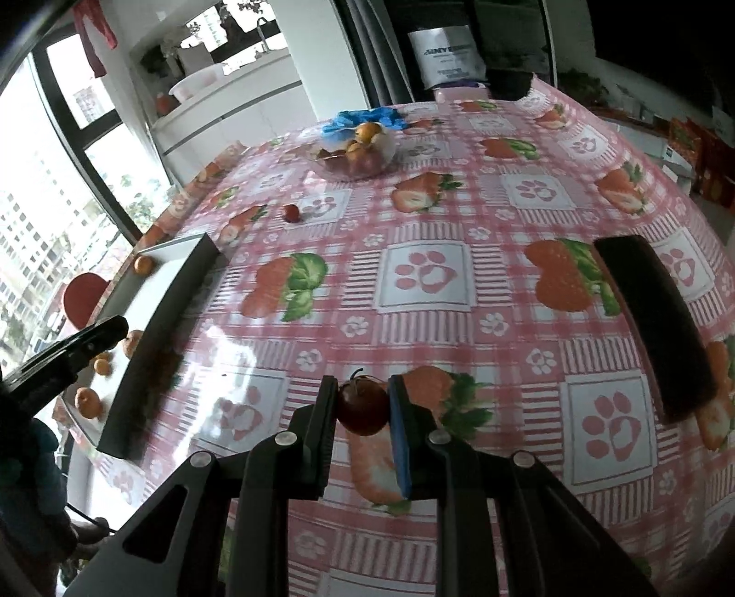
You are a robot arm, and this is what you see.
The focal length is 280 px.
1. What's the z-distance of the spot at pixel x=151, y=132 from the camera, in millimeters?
Maybe 1185 millimeters.
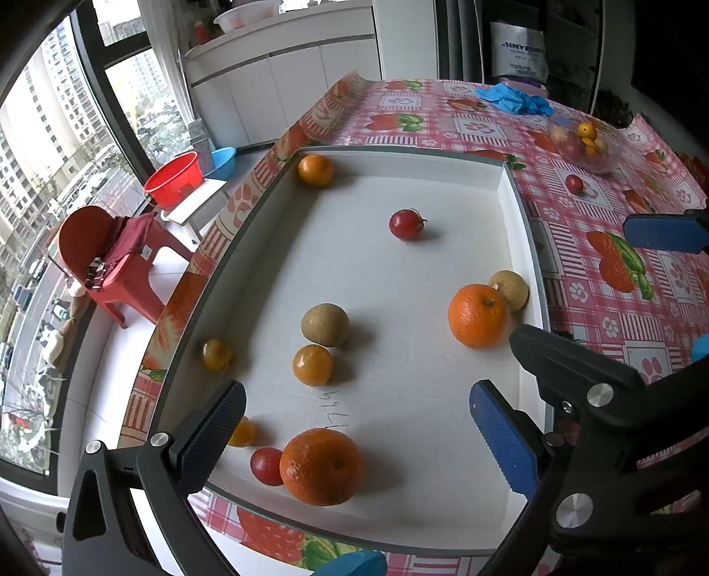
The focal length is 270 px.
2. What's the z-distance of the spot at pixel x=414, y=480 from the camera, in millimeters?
Maybe 121 millimeters.
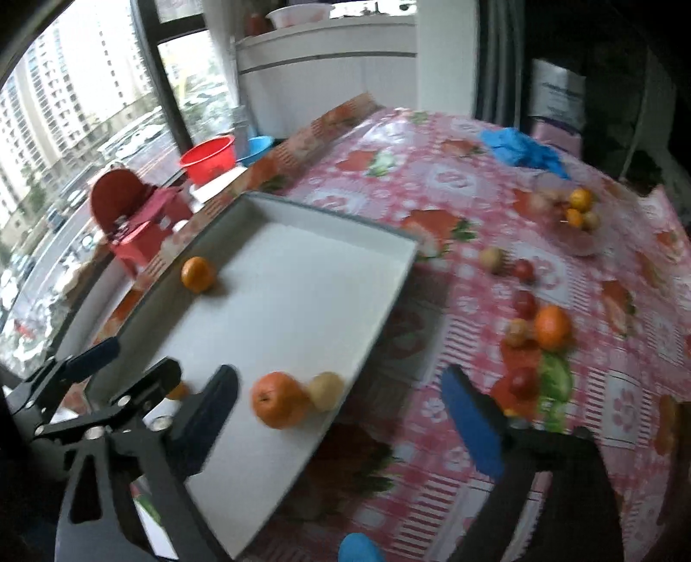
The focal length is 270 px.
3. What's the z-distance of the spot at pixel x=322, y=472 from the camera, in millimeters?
Maybe 151 millimeters.
